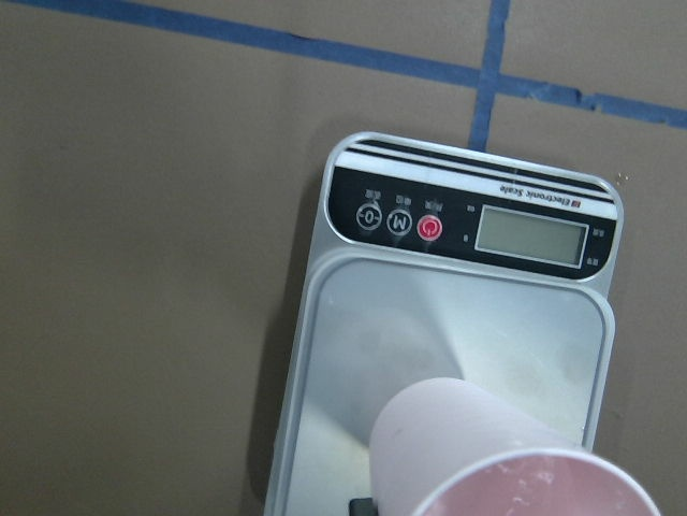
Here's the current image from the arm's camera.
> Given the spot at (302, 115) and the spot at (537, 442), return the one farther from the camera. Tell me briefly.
The spot at (302, 115) lies farther out.
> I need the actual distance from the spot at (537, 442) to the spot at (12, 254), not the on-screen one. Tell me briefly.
About 24 cm apart.
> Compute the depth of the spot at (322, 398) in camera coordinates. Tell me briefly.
22 cm from the camera.
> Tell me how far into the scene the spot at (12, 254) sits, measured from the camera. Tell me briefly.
Estimated at 24 cm.
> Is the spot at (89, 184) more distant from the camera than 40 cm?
no
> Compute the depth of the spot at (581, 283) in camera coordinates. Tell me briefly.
I'd say 23 cm.
